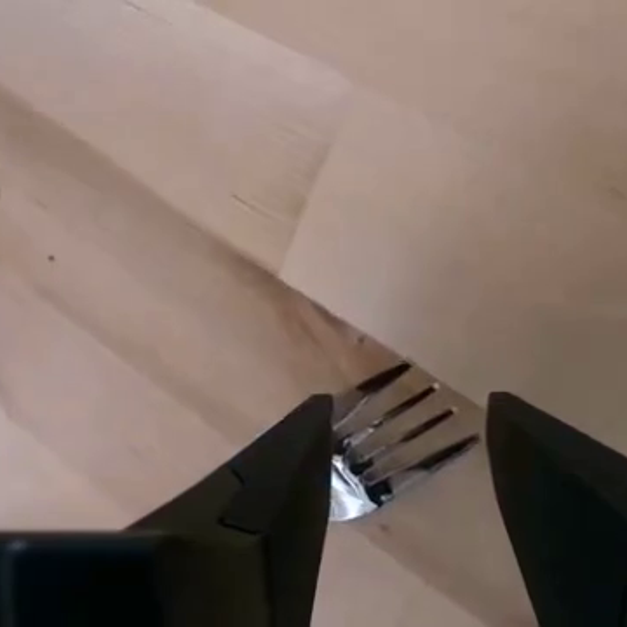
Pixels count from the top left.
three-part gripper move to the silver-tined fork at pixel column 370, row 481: Left 9 millimetres, then down 23 millimetres, then forward 9 millimetres.
